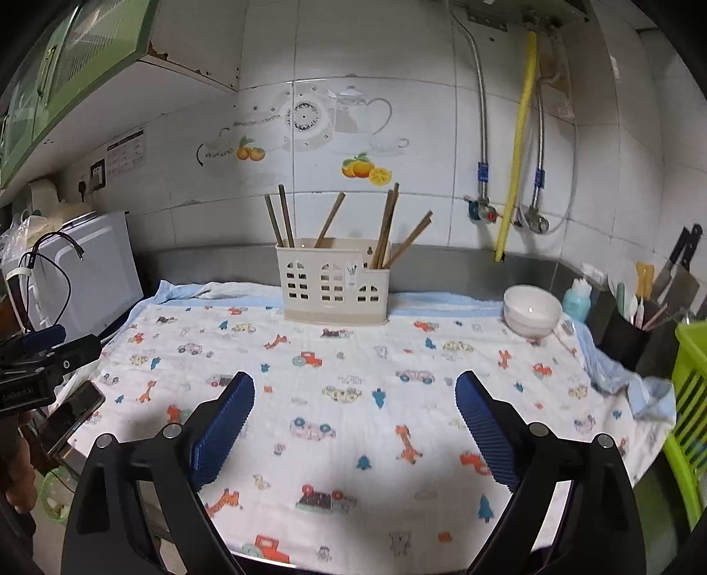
How wide must the gripper open to fit around the cream plastic holder, in m? -> 0.188
farther from camera: the white bowl or the yellow corrugated hose at (502, 242)? -> yellow corrugated hose
